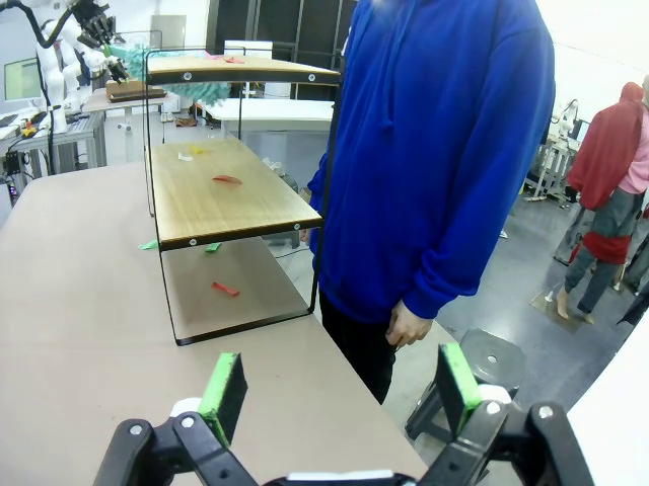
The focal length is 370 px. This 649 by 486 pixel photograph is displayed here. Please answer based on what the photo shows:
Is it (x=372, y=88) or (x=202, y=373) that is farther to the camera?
(x=372, y=88)

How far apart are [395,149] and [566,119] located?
13.832 feet

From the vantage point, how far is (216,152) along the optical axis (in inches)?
25.56

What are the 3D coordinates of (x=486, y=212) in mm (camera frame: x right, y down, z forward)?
(215, -54, 453)

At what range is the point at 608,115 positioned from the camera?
4.760ft

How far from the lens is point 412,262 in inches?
22.00

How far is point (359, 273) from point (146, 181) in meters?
0.657

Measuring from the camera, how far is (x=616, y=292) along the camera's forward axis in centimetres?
223.1

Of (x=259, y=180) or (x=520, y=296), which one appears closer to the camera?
(x=259, y=180)

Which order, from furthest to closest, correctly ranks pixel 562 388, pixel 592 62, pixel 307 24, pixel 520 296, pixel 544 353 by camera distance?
1. pixel 307 24
2. pixel 592 62
3. pixel 520 296
4. pixel 544 353
5. pixel 562 388

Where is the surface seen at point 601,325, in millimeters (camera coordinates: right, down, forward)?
(1804, 475, 1865)

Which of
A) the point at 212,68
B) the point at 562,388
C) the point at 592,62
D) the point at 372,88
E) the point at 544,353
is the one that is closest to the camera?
the point at 212,68

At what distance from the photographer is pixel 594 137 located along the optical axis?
61.95 inches

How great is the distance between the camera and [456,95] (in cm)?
42.7

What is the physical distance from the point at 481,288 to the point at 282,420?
2.003m

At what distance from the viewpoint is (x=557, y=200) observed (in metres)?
3.998

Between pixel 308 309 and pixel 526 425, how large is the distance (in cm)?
47.5

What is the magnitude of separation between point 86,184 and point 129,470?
1.029m

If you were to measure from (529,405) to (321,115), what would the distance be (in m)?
1.826

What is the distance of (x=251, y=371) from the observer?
0.438m

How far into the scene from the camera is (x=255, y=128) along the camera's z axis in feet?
5.782

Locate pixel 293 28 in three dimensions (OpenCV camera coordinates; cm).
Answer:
(-62.8, -443.5, 626.3)
